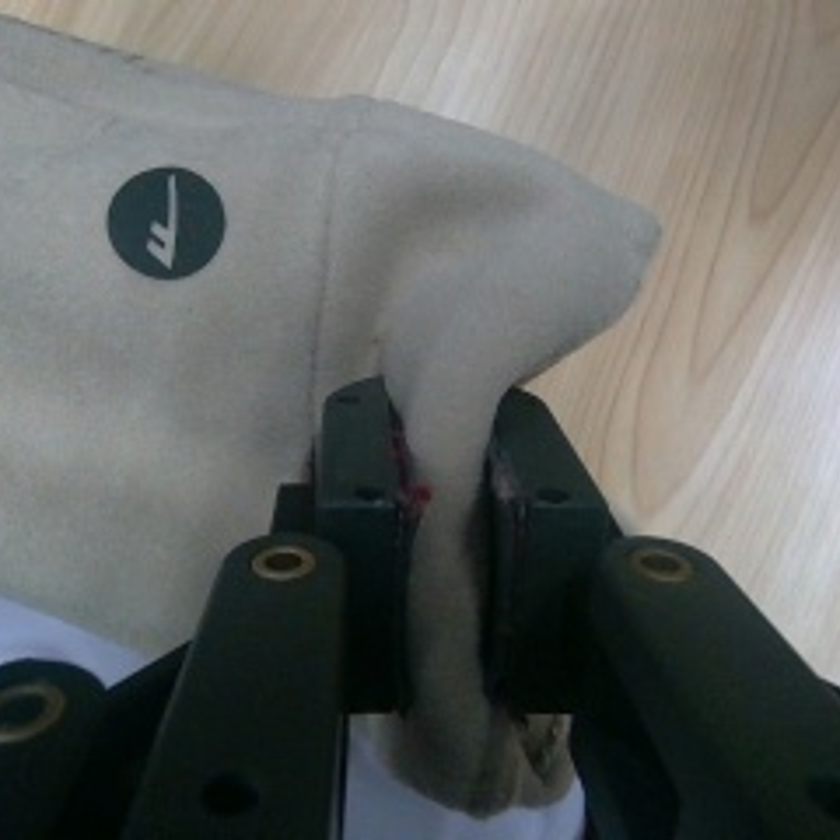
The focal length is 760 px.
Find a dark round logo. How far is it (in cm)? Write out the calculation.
Pixel: (162, 218)
Endpoints: (126, 263), (206, 184)
Size in the image = √((206 − 126)² + (263 − 184)²) = 112 px
Real size ≈ 1.9 cm
Distance = focal length × real size / size in the image = 760 × 1.9 / 112 = 12.9 cm
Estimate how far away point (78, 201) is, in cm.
13.1
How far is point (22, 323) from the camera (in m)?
0.121
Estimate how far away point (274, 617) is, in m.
0.064
